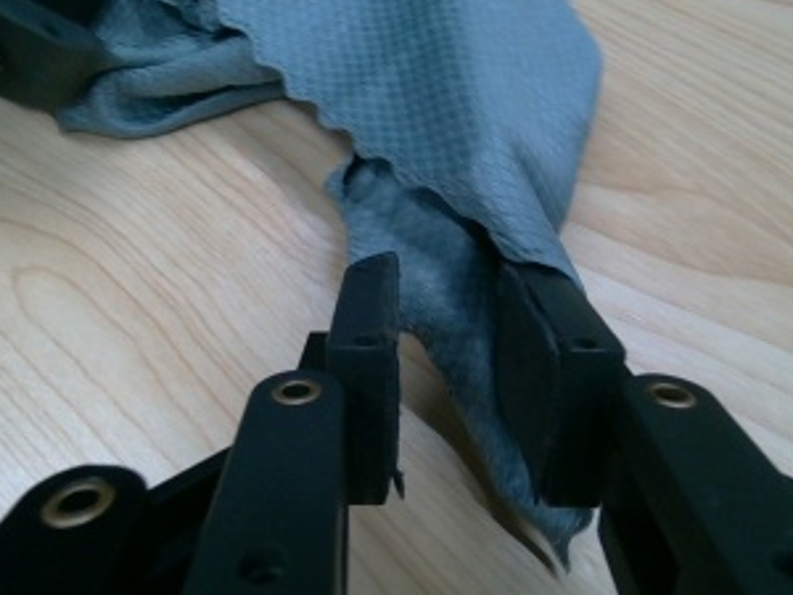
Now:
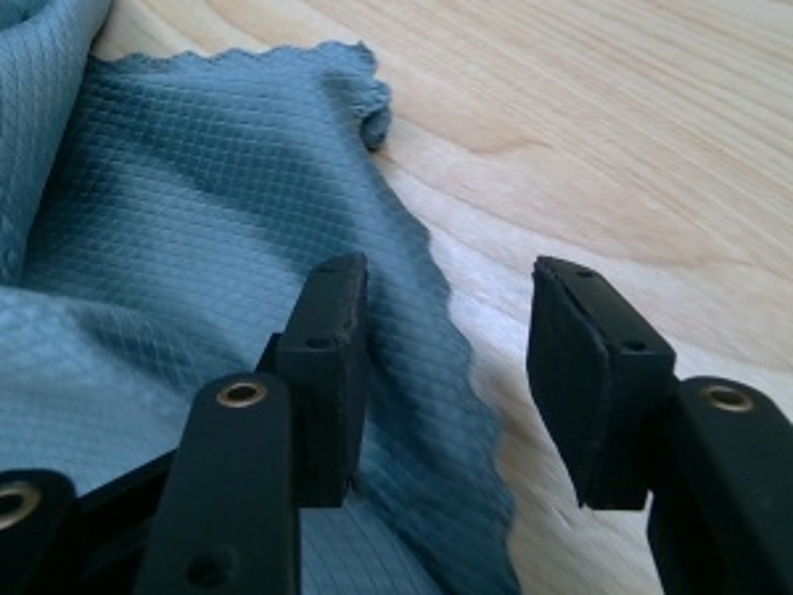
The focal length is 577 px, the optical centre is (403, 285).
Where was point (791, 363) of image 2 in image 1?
[725, 268]
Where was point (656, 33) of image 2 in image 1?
[625, 8]
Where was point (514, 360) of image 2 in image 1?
hidden
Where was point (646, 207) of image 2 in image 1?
[610, 144]
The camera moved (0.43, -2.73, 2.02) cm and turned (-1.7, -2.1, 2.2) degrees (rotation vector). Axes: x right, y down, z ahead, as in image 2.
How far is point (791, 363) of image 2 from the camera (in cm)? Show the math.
In image 1: (725, 268)
Lens distortion: small
Corrected for the turn = (725, 268) rotated by (1.7, 2.1, -2.2) degrees = (753, 237)
Disparity in y = 237 - 363 = -126 px
Pixels from centre = 237 - 285 = -48 px
Depth = (focal length * move down - pixels from centre * move ahead) / disparity = (577 * (-2.73) - (-48) * 2.02) / (-126) = (-1575.21 - (-96.96)) / (-126) = -1478.25 / (-126) = 11.7 cm
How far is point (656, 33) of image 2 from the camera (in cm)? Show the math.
In image 1: (625, 8)
Lens distortion: small
Corrected for the turn = (625, 8) rotated by (1.7, 2.1, -2.2) degrees = (642, -27)
Disparity in y = -27 - 33 = -60 px
Pixels from centre = -27 - 285 = -312 px
Depth = (focal length * move down - pixels from centre * move ahead) / disparity = (577 * (-2.73) - (-312) * 2.02) / (-60) = (-1575.21 - (-630.24)) / (-60) = -944.97 / (-60) = 15.7 cm
